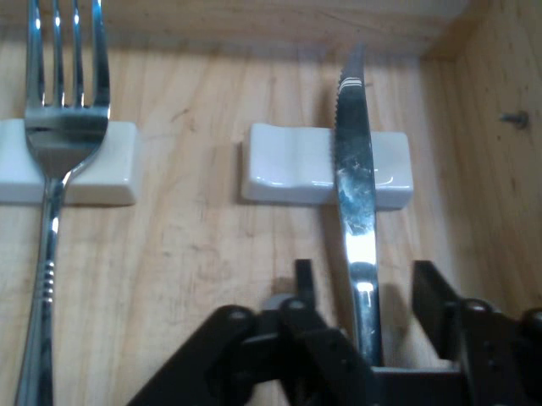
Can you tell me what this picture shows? A metal fork and a metal knife rest on white holders on a light wooden surface, with black gripper fingers in the foreground.
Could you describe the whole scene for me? Shiny cutlery is laid out on glossy white rests over a pale wooden surface with raised wooden sides. Black gripper fingers reach in from the bottom, on either side of the knife handle. A small metal screw or nail sticks out of the wood on the right.
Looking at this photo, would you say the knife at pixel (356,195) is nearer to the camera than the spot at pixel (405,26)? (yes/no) Yes
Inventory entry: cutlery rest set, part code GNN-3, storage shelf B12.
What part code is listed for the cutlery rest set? GNN-3
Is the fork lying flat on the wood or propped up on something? The fork is propped up on a white rest.
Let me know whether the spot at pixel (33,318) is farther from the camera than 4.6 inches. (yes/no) Yes
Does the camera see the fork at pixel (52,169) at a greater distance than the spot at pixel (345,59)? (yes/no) No
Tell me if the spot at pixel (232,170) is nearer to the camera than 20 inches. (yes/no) Yes
